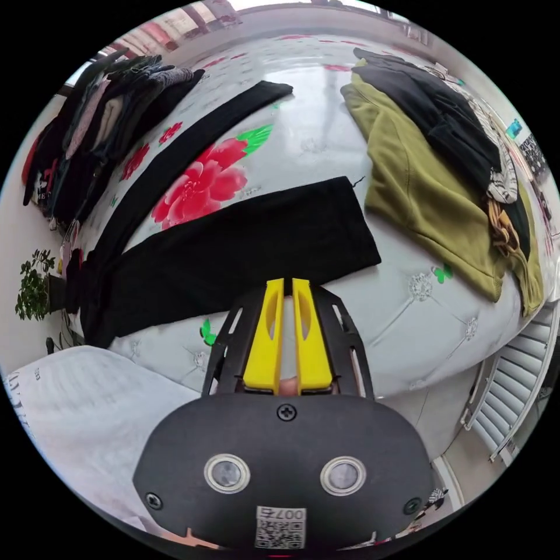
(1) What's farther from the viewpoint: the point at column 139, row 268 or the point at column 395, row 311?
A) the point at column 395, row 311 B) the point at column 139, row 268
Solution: B
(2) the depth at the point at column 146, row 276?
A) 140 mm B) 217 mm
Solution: B
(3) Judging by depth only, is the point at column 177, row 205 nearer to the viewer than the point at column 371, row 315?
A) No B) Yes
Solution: A
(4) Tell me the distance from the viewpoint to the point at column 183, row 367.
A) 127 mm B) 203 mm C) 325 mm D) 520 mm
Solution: B
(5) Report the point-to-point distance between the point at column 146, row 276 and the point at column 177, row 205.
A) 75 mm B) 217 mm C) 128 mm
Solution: C
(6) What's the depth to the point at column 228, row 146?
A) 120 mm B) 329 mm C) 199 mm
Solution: C
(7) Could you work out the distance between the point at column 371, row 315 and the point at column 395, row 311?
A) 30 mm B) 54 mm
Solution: A
